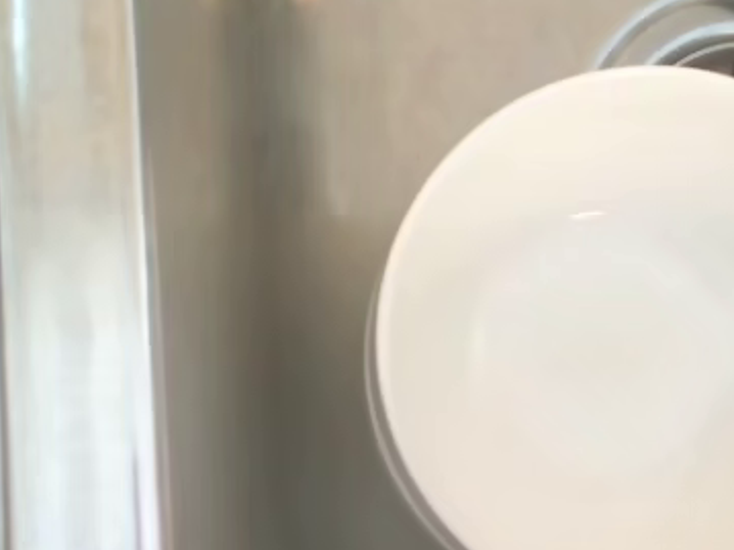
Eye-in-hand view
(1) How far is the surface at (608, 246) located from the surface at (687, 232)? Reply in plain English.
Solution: A string stretched from the surface at (608, 246) to the surface at (687, 232) would measure 2.4 cm.
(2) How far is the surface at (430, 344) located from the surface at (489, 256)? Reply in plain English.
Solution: A string stretched from the surface at (430, 344) to the surface at (489, 256) would measure 3.2 cm.
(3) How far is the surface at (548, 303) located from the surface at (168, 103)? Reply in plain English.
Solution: A string stretched from the surface at (548, 303) to the surface at (168, 103) would measure 14.1 cm.
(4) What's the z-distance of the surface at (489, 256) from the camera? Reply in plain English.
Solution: In camera coordinates, the surface at (489, 256) has a depth of 35.6 cm.
